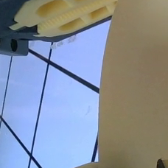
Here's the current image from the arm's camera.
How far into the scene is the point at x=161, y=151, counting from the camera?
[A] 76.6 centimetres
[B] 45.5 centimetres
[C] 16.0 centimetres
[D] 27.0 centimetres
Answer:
[C]
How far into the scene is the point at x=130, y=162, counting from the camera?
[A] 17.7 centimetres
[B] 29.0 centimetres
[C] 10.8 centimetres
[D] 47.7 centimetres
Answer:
[A]
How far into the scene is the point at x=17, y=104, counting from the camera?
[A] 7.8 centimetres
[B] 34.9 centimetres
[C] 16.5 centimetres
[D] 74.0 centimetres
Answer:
[B]
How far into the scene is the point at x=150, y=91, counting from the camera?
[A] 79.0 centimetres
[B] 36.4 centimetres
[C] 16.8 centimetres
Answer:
[C]
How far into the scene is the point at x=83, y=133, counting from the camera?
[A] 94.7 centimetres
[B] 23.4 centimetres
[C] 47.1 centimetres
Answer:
[B]
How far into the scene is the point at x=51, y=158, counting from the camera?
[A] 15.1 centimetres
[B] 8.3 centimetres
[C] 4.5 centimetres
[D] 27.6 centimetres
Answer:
[D]
